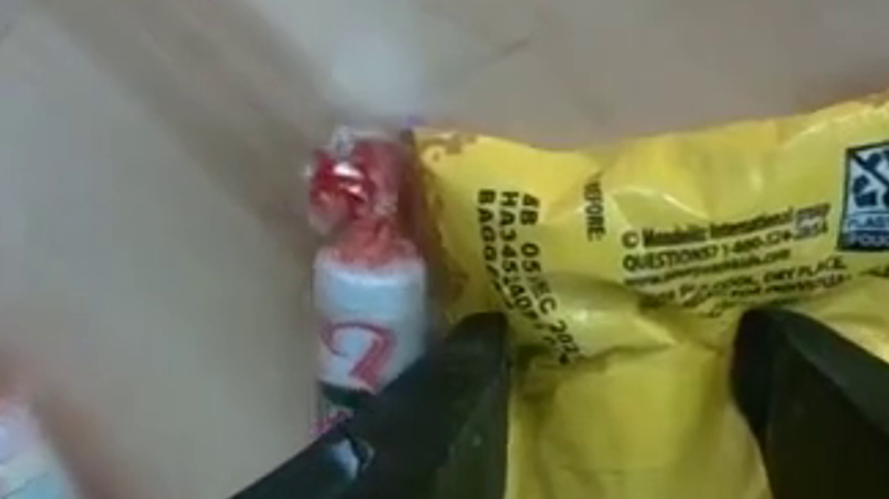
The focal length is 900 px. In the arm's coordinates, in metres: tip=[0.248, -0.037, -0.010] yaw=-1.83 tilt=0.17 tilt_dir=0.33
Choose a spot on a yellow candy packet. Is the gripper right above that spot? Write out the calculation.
Yellow candy packet: pixel (813, 212)
Spot straight below the gripper: (655, 362)
Offset right in the picture ≈ 0.016 m
Offset up in the picture ≈ 0.021 m
Picture right, in the arm's axes = (cos(yaw), sin(yaw)) = (cos(-1.83), sin(-1.83)) = (-0.256, -0.967)
Picture up, in the arm's axes = (-sin(yaw), cos(yaw)) = (0.967, -0.256)
Move = offset right * picture right + offset up * picture up = 0.016 * (-0.256, -0.967) + 0.021 * (0.967, -0.256) = (0.016, -0.021) m
Target = tip + move = (0.248, -0.037) + (0.016, -0.021) = (0.264, -0.058) m
Distance to move = sqrt(0.016^2 + (-0.021)^2) = 0.026 m
Lined up (within 0.02 m)? 0.026 >= 0.02, so no
